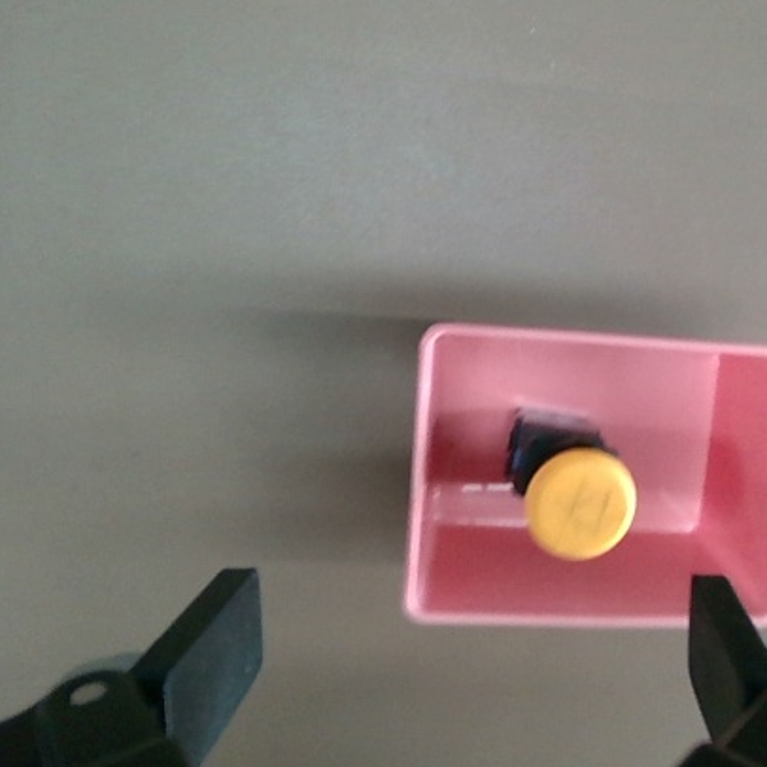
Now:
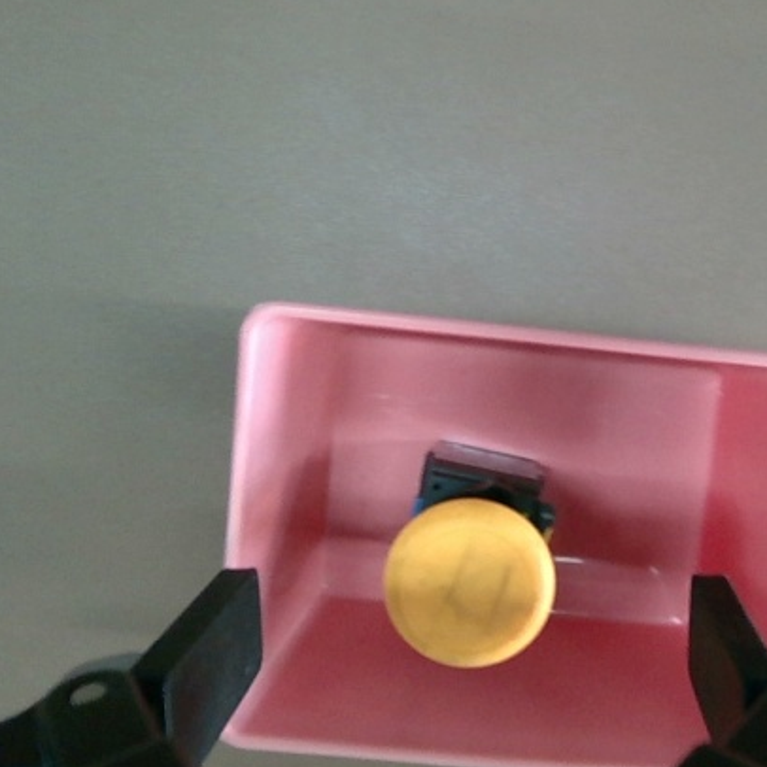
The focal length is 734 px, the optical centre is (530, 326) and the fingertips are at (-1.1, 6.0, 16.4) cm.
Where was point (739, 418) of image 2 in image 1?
[736, 387]
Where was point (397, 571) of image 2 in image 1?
[537, 499]
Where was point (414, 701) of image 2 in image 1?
[526, 584]
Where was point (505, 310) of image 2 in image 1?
[565, 310]
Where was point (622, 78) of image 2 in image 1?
[645, 133]
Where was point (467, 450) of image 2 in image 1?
[540, 412]
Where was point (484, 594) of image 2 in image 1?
[593, 511]
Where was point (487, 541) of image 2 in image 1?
[594, 477]
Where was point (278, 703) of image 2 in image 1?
[440, 591]
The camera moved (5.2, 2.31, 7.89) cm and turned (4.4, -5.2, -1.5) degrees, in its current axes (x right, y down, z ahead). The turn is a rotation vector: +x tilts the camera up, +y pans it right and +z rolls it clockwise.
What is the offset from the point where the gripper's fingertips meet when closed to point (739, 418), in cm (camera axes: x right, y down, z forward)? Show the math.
Match in image 1: (736, 387)
Lens distortion: small
Corrected for the turn = (736, 387) rotated by (-4.4, 5.2, 1.5) degrees = (810, 454)
Disparity in x = 810 - 739 = 71 px
Pixels from centre = 810 - 530 = 280 px
Depth = (focal length * move right - pixels from centre * move ahead) / disparity = (734 * 5.2 - 280 * 7.89) / 71 = (3816.8 - 2209.2) / 71 = 1607.6 / 71 = 22.6 cm
Right of the camera = (x - centre x) * depth / focal length = (739 - 530) * 22.6 / 734 = 6.4 cm
Down from the camera = (y - centre y) * depth / focal length = (418 - 326) * 22.6 / 734 = 2.8 cm
Offset = (right, down, depth) - fingertips = (6.4, 2.8, 22.6) - (-1.1, 6.0, 16.4) = (7.5, -3.2, 6.2) cm
Would closing now pinch that exact spot? no
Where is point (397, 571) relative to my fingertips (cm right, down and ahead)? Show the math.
Match in image 1: (537, 499)
Lens distortion: small
Corrected for the turn = (537, 499) rotated by (-4.4, 5.2, 1.5) degrees = (599, 562)
Disparity in x = 599 - 397 = 202 px
Pixels from centre = 599 - 530 = 69 px
Depth = (focal length * move right - pixels from centre * move ahead) / disparity = (734 * 5.2 - 69 * 7.89) / 202 = (3816.8 - 544.41) / 202 = 3272.39 / 202 = 16.2 cm
Right of the camera = (x - centre x) * depth / focal length = (397 - 530) * 16.2 / 734 = -2.9 cm
Down from the camera = (y - centre y) * depth / focal length = (571 - 326) * 16.2 / 734 = 5.4 cm
Offset = (right, down, depth) - fingertips = (-2.9, 5.4, 16.2) - (-1.1, 6.0, 16.4) = (-1.8, -0.6, -0.2) cm
Would closing now pinch that exact spot? yes
